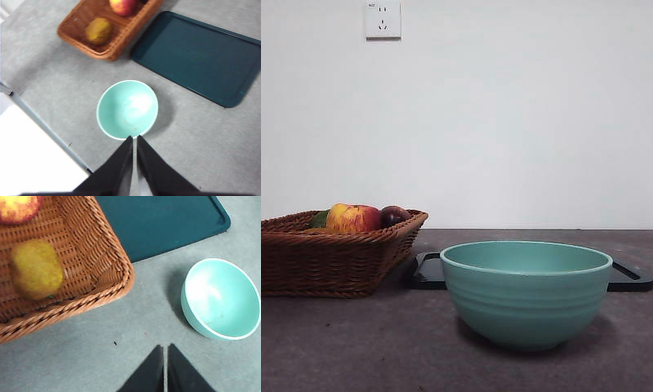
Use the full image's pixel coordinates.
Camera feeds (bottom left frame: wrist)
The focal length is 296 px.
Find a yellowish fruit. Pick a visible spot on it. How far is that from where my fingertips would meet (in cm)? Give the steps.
Where the fingertips would meet: at (168, 353), depth ≈ 12.3 cm
Yellowish fruit: at (36, 269), depth ≈ 32.0 cm
Forward = object depth - fingertip depth = 32.0 - 12.3 = 19.7 cm
Right of the fingertips ≈ -14.1 cm
Down from the fingertips ≈ -4.3 cm
Total distance = √(forward² + right² + down²) = √(19.7² + (-14.1)² + (-4.3)²) = 24.6 cm
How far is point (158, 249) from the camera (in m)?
0.463
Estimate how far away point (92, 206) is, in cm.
37.8
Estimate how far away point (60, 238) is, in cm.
40.3
